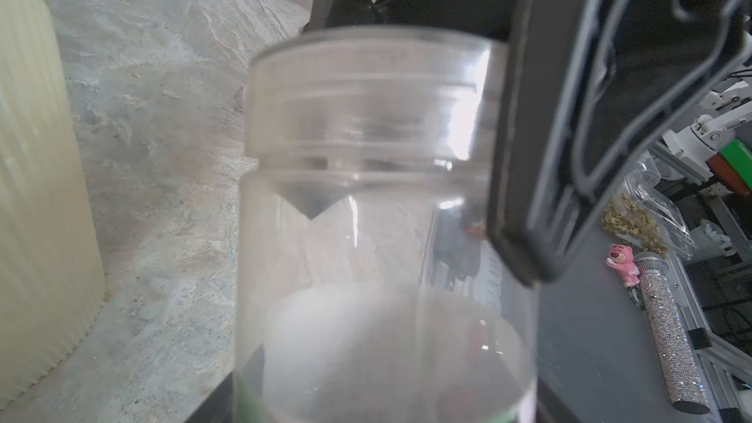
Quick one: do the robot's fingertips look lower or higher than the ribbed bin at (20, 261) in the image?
lower
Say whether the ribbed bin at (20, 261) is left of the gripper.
yes
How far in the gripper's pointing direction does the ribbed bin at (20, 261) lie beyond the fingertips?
5.1 cm
